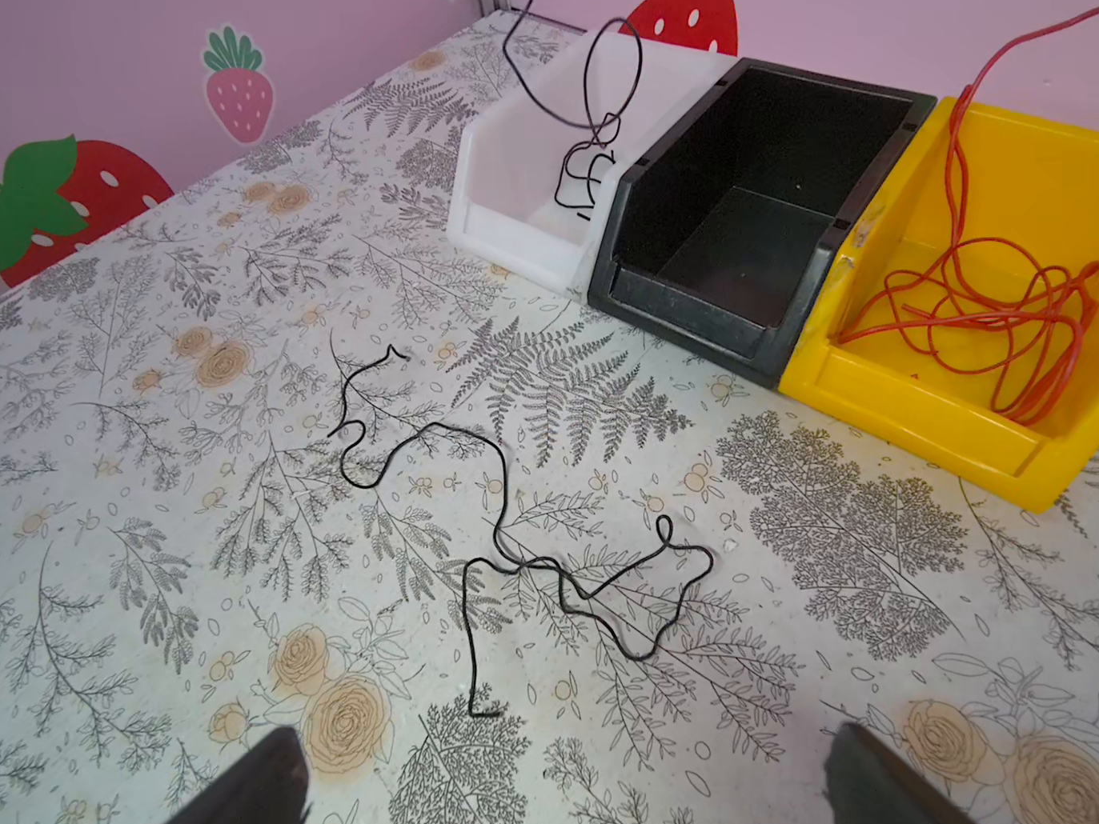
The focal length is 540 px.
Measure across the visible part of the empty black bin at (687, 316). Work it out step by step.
True size ≈ 18.5 cm
Edge pixels: (667, 339), (815, 74)
Apparent size = √((815 − 667)² + (339 − 74)²) = 304 px
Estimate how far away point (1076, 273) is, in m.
0.303
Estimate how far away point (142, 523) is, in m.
0.317
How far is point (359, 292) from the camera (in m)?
0.402
